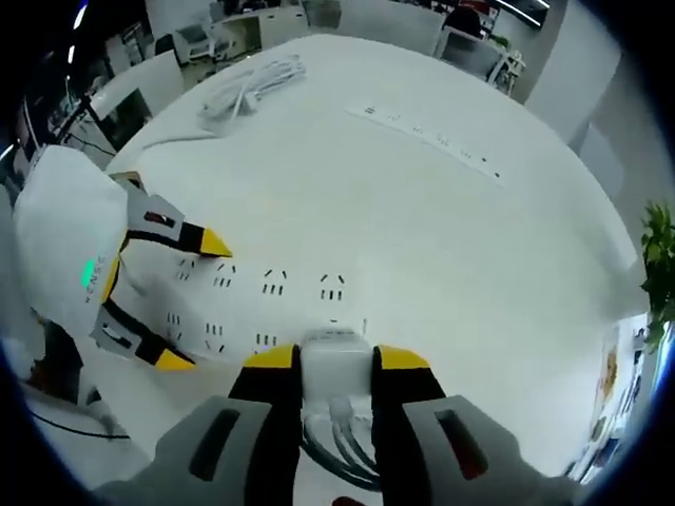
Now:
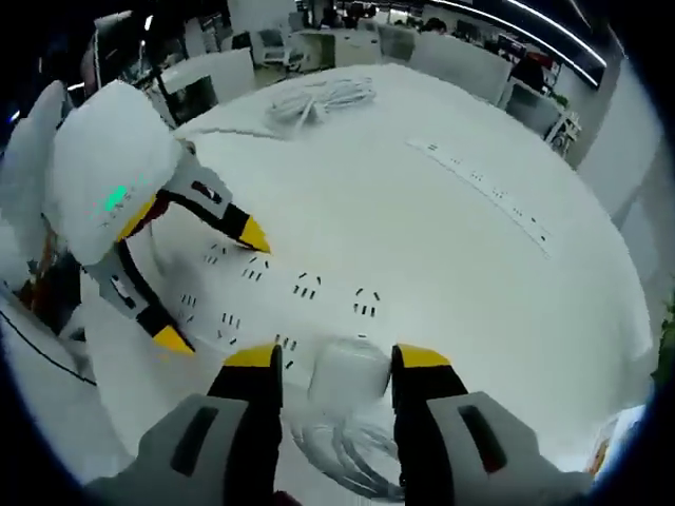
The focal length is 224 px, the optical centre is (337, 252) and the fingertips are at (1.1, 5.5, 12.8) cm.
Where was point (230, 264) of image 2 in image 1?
[200, 276]
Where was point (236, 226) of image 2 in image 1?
[195, 241]
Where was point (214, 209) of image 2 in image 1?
[170, 233]
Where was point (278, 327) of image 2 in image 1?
[257, 327]
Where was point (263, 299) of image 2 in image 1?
[237, 304]
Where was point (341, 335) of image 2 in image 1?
[314, 324]
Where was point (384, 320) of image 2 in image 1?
[352, 302]
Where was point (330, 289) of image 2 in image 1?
[296, 281]
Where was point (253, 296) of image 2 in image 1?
[228, 302]
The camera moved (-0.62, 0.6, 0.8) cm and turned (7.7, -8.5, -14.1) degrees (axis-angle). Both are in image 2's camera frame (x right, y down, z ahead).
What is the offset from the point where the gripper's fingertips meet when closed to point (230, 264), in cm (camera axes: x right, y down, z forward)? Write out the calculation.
Same point in image 1: (200, 276)
Lens distortion: too large to triangulate
Depth by eye ≈ 17.5 cm
Right of the camera ≈ -9.1 cm
Down from the camera ≈ 1.0 cm
Offset = (right, down, depth) − fingertips = (-9.1, 1.0, 17.5) − (1.1, 5.5, 12.8) = (-10.2, -4.5, 4.7) cm
Is that point where the fingertips would close? no
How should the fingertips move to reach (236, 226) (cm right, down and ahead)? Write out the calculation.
Same point in image 1: (195, 241)
Lens distortion: too large to triangulate
Depth by eye ≈ 15.8 cm
Right of the camera ≈ -7.7 cm
Down from the camera ≈ -2.0 cm
Offset = (right, down, depth) − fingertips = (-7.7, -2.0, 15.8) − (1.1, 5.5, 12.8) = (-8.8, -7.5, 3.0) cm
Is that point where the fingertips would close? no
